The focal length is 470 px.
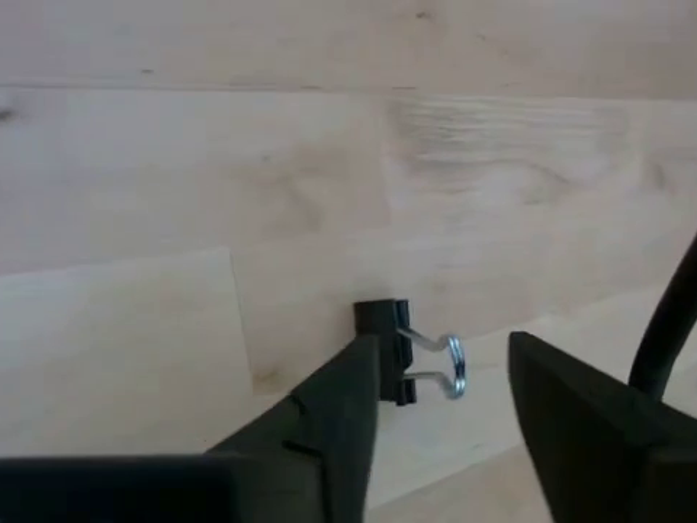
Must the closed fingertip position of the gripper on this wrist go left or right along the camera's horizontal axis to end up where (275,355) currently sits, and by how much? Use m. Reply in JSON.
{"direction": "left", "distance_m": 0.043}

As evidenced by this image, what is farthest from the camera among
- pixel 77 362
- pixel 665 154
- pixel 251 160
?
pixel 665 154

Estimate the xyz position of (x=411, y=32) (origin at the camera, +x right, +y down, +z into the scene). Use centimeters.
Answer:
(2.4, -8.5, 17.3)

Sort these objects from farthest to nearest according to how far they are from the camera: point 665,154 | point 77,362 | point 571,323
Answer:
point 665,154
point 571,323
point 77,362

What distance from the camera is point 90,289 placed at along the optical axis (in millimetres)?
128

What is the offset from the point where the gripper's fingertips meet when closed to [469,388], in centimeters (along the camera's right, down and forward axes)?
(2.4, 2.7, 6.3)

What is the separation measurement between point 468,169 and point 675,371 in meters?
0.155

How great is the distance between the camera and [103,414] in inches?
4.98

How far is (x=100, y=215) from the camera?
13.0cm

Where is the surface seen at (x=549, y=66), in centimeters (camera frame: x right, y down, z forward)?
(8.9, -8.7, 20.1)

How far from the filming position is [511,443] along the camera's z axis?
176 mm

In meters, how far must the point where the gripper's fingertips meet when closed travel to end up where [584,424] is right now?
0.043

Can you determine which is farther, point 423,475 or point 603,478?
point 423,475

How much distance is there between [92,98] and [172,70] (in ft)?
0.074

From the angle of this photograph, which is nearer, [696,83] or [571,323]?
[571,323]

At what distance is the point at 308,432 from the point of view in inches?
2.51

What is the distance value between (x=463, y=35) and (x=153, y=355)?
16.0 cm

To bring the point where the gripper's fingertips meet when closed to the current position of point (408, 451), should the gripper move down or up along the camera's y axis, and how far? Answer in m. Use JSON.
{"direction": "down", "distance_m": 0.045}

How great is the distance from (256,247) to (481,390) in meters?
0.097

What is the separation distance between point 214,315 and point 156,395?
0.026 m

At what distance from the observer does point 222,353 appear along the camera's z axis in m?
0.139

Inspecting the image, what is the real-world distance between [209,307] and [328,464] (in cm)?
8.5

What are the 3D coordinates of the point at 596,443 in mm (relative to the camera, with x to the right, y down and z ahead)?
(36, 26, 64)

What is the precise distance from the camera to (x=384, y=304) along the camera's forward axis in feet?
0.488

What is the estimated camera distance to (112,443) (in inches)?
4.99

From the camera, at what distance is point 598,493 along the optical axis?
6.4 cm

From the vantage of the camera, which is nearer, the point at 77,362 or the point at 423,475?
the point at 77,362
